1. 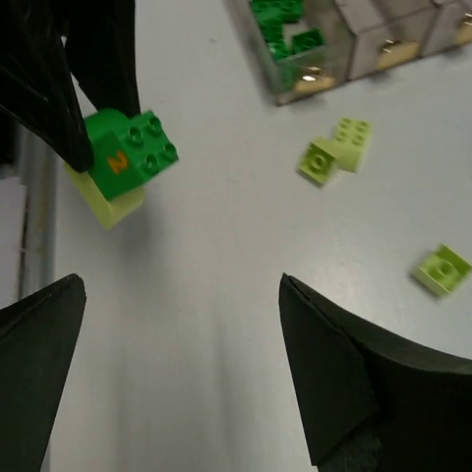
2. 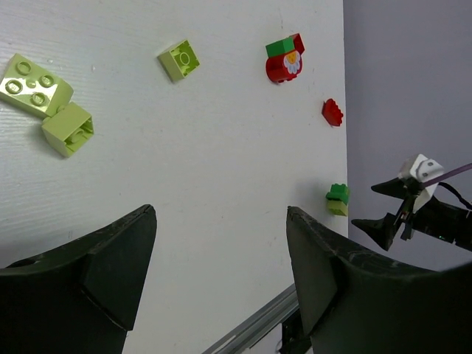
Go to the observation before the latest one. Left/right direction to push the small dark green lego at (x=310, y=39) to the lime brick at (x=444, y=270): right.
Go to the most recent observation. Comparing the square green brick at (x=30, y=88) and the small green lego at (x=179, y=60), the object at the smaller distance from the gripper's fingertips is the square green brick.
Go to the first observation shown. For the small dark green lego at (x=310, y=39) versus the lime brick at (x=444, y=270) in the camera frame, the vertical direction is up.
